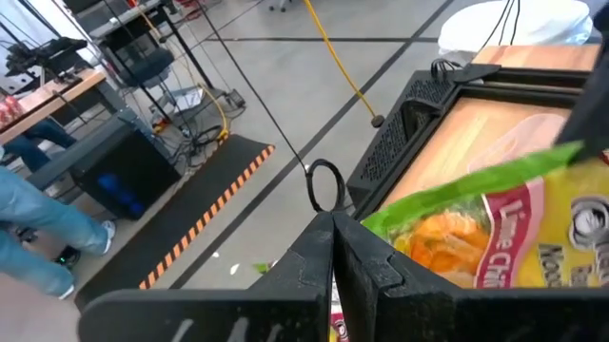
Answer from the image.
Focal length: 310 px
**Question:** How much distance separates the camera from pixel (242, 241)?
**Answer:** Approximately 1.669 metres.

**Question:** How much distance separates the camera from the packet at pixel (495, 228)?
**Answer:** Approximately 0.124 metres.

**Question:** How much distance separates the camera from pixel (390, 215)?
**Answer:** Approximately 0.142 metres.

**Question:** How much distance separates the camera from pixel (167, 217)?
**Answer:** Approximately 2.045 metres.

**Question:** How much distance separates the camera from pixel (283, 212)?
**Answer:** Approximately 1.708 metres.

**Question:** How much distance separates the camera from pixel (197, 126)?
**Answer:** Approximately 2.716 metres.

